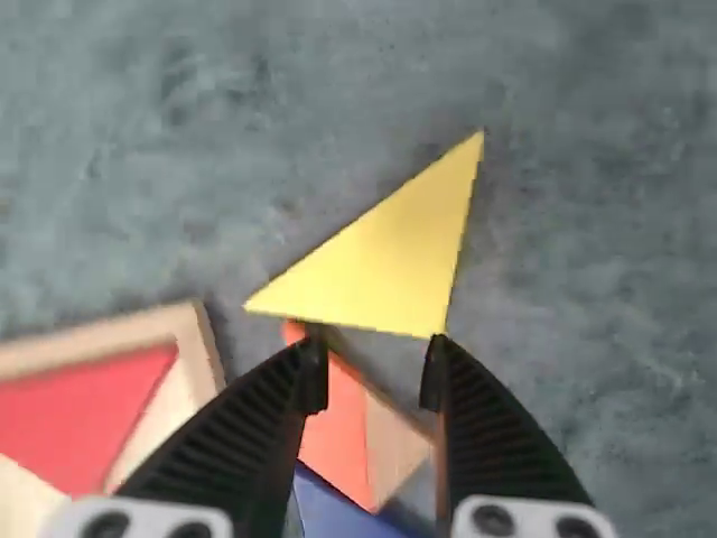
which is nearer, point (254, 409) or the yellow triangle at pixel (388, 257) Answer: Point (254, 409)
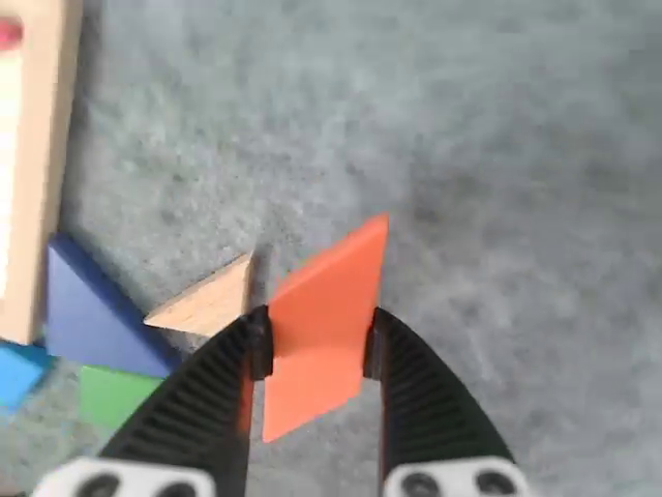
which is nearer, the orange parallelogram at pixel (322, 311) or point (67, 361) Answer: The orange parallelogram at pixel (322, 311)
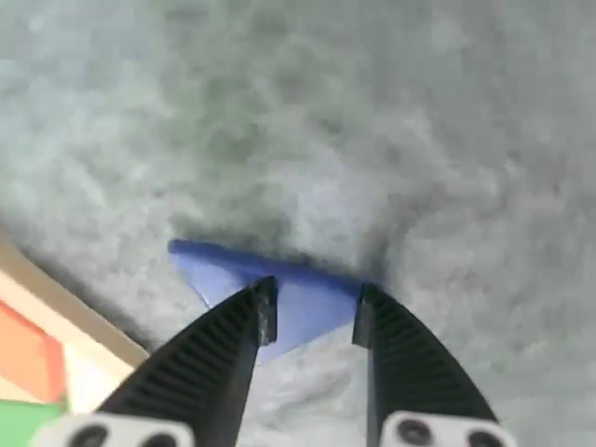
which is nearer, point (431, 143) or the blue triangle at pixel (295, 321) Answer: Point (431, 143)
